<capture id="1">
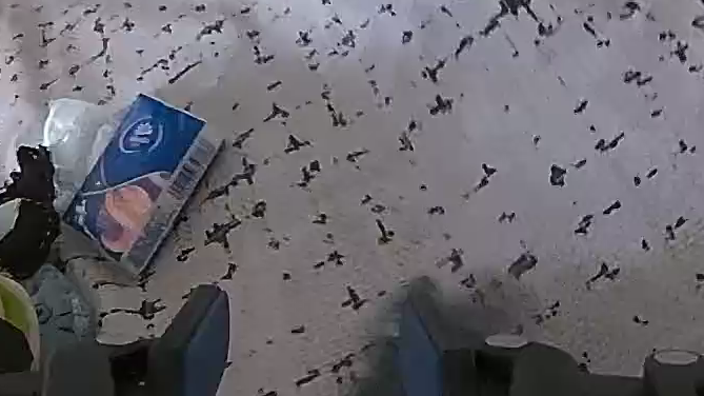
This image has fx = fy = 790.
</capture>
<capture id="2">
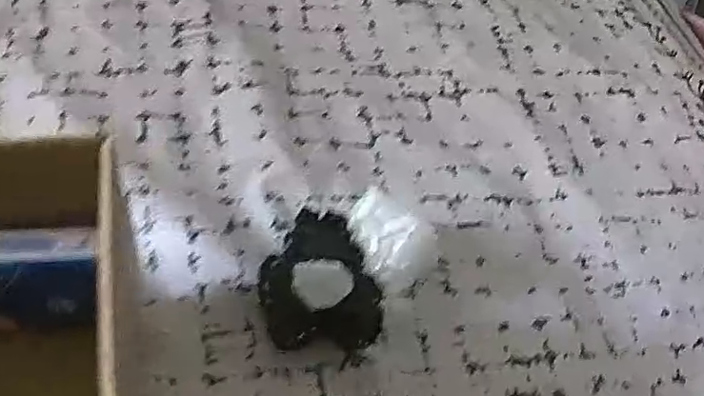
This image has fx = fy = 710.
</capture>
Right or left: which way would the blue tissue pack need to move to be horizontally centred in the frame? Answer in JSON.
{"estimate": "right"}

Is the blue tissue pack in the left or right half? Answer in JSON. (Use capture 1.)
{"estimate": "left"}

